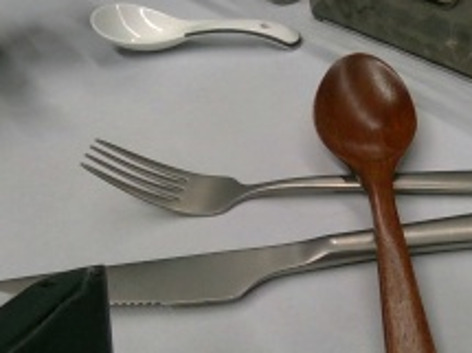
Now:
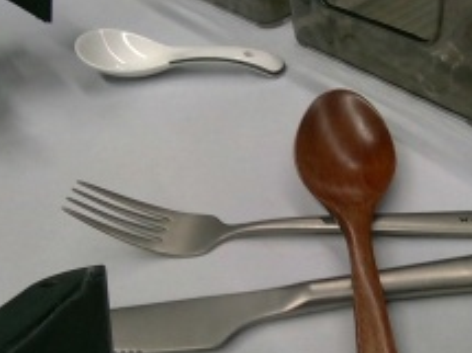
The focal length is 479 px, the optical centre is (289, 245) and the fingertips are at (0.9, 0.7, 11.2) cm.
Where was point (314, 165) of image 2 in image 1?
[334, 125]
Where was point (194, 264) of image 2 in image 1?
[212, 222]
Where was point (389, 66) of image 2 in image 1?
[407, 37]
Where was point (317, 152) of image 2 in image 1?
[336, 113]
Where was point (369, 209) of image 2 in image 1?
[391, 166]
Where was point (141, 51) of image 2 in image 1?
[157, 24]
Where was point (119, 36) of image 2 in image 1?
[135, 10]
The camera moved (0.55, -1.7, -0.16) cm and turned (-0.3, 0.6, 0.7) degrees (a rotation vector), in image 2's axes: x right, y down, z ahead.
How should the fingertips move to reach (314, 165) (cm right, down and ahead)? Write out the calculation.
In image 1: (334, 125)
Lens distortion: small
Corrected for the turn = (334, 125) rotated by (0.3, -0.6, -0.7) degrees = (328, 122)
Shift in y = 122 - 165 = -43 px
Pixels from centre = 122 - 245 = -123 px
Depth = (focal length × move down - pixels from centre × move ahead) / shift = (479 × (-1.7) - (-123) × (-0.16)) / (-43) = (-814.3 - 19.68) / (-43) = -833.98 / (-43) = 19.4 cm
Right of the camera = (x - centre x) × depth / focal length = (314 - 289) × 19.4 / 479 = 1.0 cm
Down from the camera = (y - centre y) × depth / focal length = (165 - 245) × 19.4 / 479 = -3.2 cm
Offset = (right, down, depth) - fingertips = (1.0, -3.2, 19.4) - (0.9, 0.7, 11.2) = (0.1, -3.9, 8.2) cm
Between the fingers? no
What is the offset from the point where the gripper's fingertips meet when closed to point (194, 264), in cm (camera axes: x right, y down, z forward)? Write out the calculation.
In image 1: (212, 222)
Lens distortion: small
Corrected for the turn = (212, 222) rotated by (0.3, -0.6, -0.7) degrees = (207, 220)
Shift in y = 220 - 264 = -44 px
Pixels from centre = 220 - 245 = -25 px
Depth = (focal length × move down - pixels from centre × move ahead) / shift = (479 × (-1.7) - (-25) × (-0.16)) / (-44) = (-814.3 - 4) / (-44) = -818.3 / (-44) = 18.6 cm
Right of the camera = (x - centre x) × depth / focal length = (194 - 289) × 18.6 / 479 = -3.7 cm
Down from the camera = (y - centre y) × depth / focal length = (264 - 245) × 18.6 / 479 = 0.7 cm
Offset = (right, down, depth) - fingertips = (-3.7, 0.7, 18.6) - (0.9, 0.7, 11.2) = (-4.6, 0.0, 7.4) cm
Between the fingers? no
